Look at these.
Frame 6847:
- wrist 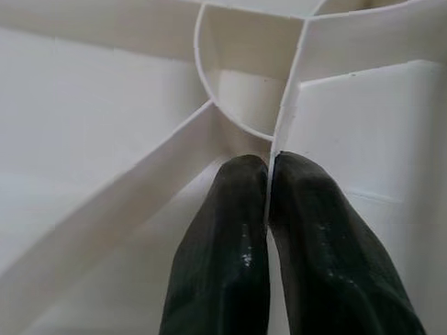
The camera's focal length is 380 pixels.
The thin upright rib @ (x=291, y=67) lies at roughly 120 mm from the camera.
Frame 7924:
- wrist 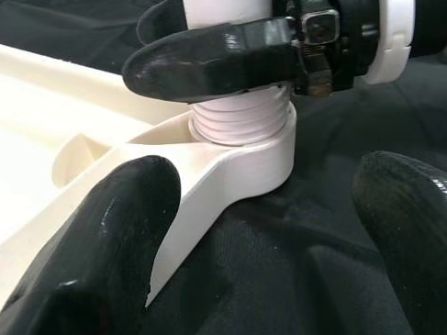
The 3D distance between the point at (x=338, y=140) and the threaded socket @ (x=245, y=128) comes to 86 mm.
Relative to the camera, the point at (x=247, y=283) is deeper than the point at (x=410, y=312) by 99 mm.
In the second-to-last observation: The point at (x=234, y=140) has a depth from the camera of 123 mm.
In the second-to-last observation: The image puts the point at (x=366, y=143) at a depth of 119 mm.
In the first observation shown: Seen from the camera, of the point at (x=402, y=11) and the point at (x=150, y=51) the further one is the point at (x=150, y=51).
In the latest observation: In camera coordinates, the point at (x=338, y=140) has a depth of 233 mm.
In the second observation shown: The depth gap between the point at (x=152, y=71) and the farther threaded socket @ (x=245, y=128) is 32 mm.
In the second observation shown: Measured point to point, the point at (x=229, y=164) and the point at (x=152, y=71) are 60 mm apart.
